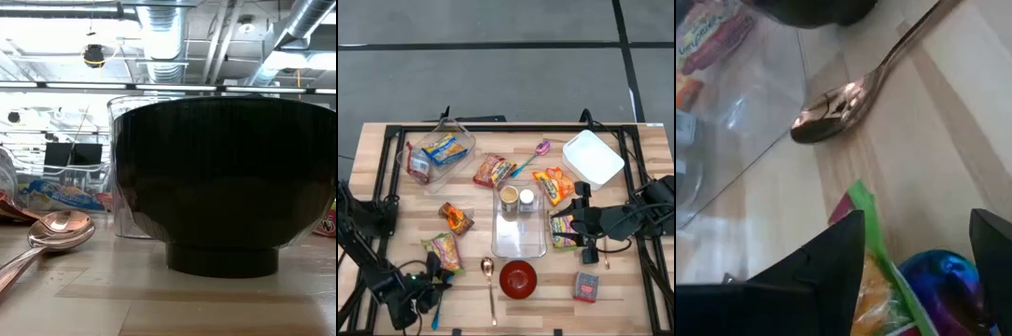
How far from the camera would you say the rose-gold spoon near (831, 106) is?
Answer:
19.3 centimeters.
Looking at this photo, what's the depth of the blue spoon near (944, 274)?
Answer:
10.8 centimeters.
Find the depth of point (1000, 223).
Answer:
8.5 centimeters.
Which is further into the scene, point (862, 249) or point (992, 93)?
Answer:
Point (992, 93).
